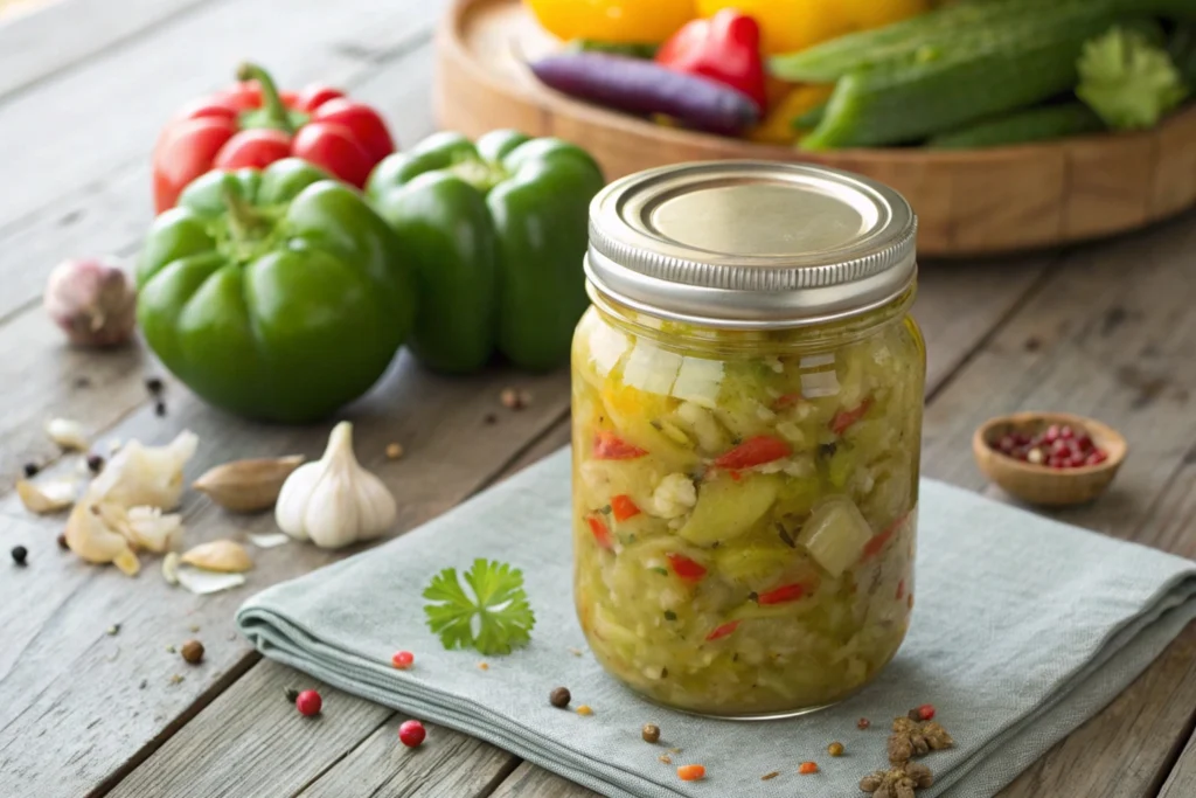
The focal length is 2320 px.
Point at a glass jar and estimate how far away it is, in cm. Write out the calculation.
Pixel: (745, 435)
Endpoints: (741, 716), (755, 166)
Size in the image = sqrt((755 - 741)**2 + (716 - 166)**2) = 550 px
Actual size ~ 13.8 cm
Distance = focal length * actual size / size in the image = 2320 * 13.8 / 550 = 58.2 cm
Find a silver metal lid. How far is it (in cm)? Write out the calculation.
Pixel: (751, 244)
Endpoints: (591, 242), (913, 247)
Size in the image = sqrt((913 - 591)**2 + (247 - 242)**2) = 322 px
Actual size ~ 8.0 cm
Distance = focal length * actual size / size in the image = 2320 * 8.0 / 322 = 57.6 cm
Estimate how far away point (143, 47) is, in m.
1.05
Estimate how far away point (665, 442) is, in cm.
57.3
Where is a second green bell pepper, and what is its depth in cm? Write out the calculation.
Pixel: (276, 292)
Endpoints: (141, 256), (409, 328)
Size in the image = sqrt((409 - 141)**2 + (328 - 256)**2) = 278 px
Actual size ~ 8.9 cm
Distance = focal length * actual size / size in the image = 2320 * 8.9 / 278 = 74.3 cm
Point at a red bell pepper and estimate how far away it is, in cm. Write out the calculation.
Pixel: (268, 134)
Endpoints: (155, 146), (386, 125)
Size in the image = sqrt((386 - 155)**2 + (146 - 125)**2) = 232 px
Actual size ~ 8.4 cm
Distance = focal length * actual size / size in the image = 2320 * 8.4 / 232 = 84.0 cm
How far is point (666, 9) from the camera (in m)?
0.91
